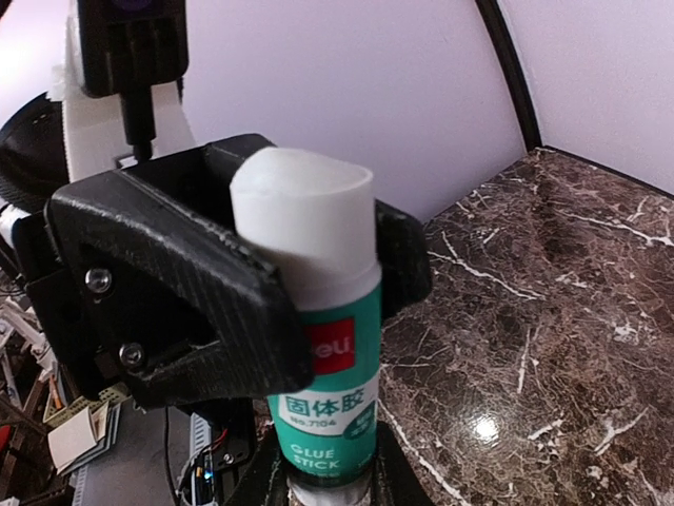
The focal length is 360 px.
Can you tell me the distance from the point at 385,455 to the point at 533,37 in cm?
70.0

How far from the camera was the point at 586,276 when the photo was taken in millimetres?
380

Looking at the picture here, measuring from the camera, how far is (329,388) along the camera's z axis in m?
0.060

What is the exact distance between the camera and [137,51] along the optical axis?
87 mm

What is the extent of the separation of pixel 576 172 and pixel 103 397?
3.451 ft

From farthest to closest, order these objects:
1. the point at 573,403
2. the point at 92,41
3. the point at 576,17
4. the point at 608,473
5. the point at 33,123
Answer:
the point at 576,17, the point at 573,403, the point at 608,473, the point at 33,123, the point at 92,41

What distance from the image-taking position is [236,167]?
0.098 meters

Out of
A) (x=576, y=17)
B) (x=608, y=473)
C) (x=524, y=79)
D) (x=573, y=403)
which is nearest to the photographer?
(x=608, y=473)

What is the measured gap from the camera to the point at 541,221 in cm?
48.9

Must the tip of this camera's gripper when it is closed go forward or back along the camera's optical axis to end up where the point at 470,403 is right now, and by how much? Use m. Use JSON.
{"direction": "forward", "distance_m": 0.260}

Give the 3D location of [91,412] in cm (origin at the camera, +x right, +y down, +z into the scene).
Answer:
(-50.8, 34.1, 61.1)

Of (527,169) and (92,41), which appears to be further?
(527,169)

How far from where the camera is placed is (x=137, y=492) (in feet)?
1.507

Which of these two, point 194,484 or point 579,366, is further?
point 194,484

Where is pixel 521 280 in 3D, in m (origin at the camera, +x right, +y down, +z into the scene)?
(0.260, 0.036, 0.435)

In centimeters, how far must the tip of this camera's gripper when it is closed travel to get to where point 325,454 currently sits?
2.7

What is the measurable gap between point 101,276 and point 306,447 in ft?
0.205

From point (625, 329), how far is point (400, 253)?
406 mm

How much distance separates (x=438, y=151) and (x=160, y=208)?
25.49 inches

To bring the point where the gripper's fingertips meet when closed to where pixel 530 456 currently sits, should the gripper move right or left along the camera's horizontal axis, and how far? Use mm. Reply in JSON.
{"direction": "right", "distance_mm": 195}

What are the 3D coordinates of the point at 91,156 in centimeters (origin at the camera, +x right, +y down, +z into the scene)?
(-8.1, -3.3, 10.3)

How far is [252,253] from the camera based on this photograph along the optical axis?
0.049 metres

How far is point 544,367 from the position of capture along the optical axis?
332 mm

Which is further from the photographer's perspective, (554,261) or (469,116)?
(469,116)

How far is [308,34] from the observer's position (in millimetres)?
495

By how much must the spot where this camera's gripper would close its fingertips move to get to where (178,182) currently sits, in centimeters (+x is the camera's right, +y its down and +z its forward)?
(-4.6, -7.4, 1.0)

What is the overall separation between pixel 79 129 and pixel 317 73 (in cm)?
49.8
